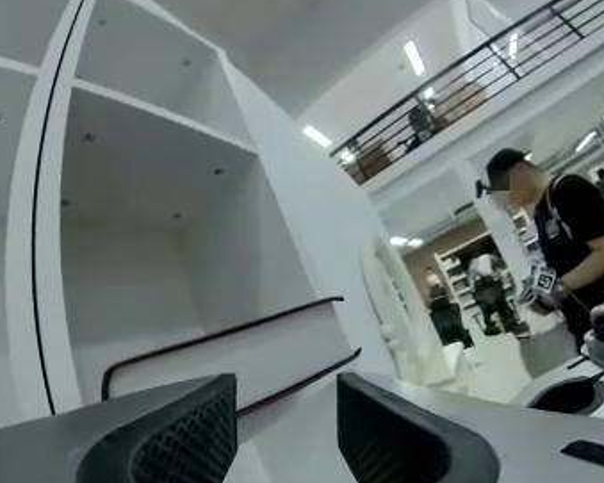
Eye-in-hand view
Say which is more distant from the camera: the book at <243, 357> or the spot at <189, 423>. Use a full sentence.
In terms of distance to the camera, between the book at <243, 357> and the spot at <189, 423> the larger belongs to the book at <243, 357>.
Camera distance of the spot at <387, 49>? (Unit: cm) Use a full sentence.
Looking through the camera, the spot at <387, 49> is about 381.2 cm away.
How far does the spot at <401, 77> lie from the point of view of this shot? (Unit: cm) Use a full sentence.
Relative to the camera, the spot at <401, 77> sits at a depth of 423.4 cm.
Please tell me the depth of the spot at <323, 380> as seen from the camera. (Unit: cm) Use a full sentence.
In camera coordinates, the spot at <323, 380> has a depth of 25.9 cm.
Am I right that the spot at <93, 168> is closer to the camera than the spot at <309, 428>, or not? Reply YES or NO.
YES
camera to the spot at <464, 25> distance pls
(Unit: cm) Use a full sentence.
The camera is separated from the spot at <464, 25> by 369.1 cm.
